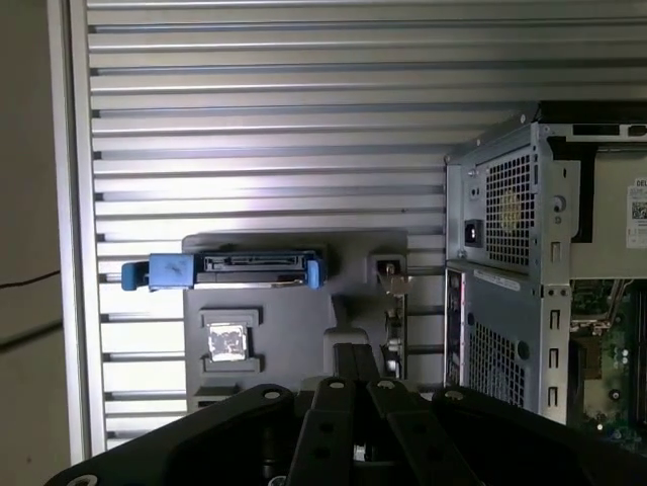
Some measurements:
Where along the depth axis is the spot at pixel (598, 118), counting from the camera? Answer in a sentence. The depth of the spot at pixel (598, 118) is 8.7 inches.
From where this photo was taken, how far away is the spot at pixel (446, 352)? Answer in a sentence. The camera sees the spot at pixel (446, 352) at a depth of 15.2 inches.
Give the depth of the spot at pixel (470, 255) relative to the camera. Answer in a sentence. In camera coordinates, the spot at pixel (470, 255) has a depth of 14.1 inches.
